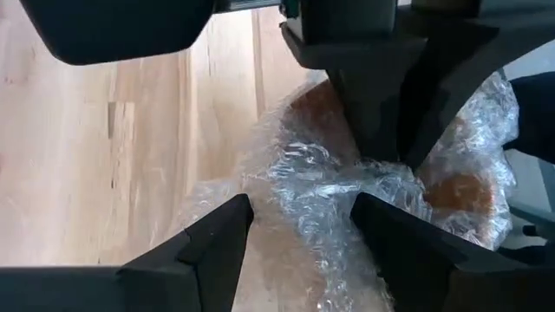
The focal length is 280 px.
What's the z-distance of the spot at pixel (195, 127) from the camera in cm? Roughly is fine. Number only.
19
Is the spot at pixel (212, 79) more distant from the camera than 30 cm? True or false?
false
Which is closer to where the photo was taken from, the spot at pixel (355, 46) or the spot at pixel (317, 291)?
spot at pixel (355, 46)
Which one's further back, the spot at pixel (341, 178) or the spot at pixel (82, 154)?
spot at pixel (82, 154)
